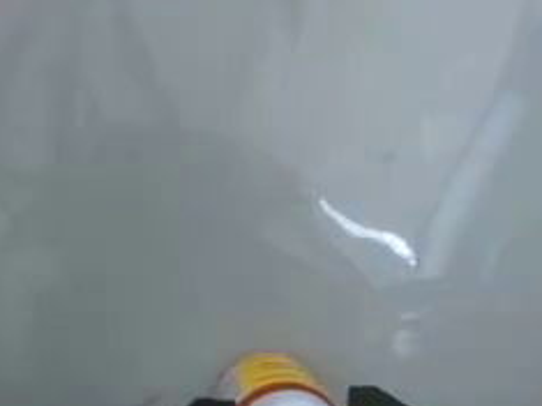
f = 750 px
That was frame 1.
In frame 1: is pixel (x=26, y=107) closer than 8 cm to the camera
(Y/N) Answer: N
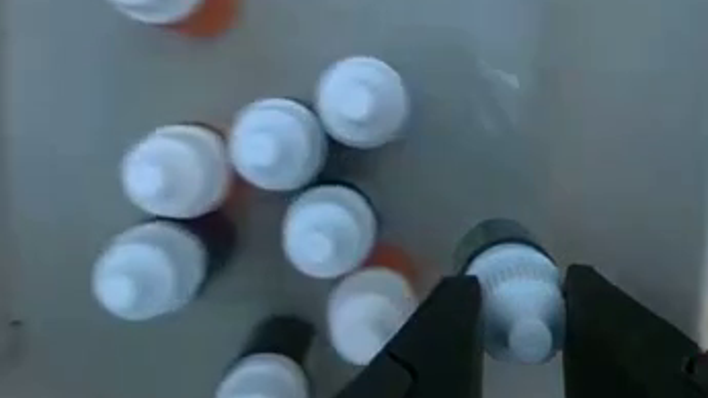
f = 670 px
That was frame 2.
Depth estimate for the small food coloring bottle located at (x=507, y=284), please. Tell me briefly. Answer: Maybe 9.4 cm.
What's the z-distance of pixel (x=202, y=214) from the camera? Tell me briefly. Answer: Depth: 14.7 cm.
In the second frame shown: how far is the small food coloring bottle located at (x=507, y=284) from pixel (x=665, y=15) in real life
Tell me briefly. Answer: Close to 7.1 cm.
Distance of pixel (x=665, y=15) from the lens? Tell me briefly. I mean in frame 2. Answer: Around 12.5 cm.
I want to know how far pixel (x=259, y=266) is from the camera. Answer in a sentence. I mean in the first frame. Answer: The camera is 13.0 cm from pixel (x=259, y=266).
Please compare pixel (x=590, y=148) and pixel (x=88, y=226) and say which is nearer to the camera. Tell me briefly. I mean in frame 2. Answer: Going with pixel (x=590, y=148).
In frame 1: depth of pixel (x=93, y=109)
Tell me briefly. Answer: 12.6 cm, roughly.
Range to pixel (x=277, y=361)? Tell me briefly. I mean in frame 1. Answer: Approximately 12.4 cm.
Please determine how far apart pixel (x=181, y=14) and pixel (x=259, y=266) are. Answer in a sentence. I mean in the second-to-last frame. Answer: I get 4.4 cm.
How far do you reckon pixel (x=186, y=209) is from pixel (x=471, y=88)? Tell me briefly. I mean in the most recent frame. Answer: roughly 6.2 cm
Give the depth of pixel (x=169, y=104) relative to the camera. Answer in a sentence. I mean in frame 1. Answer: Its depth is about 12.8 cm.
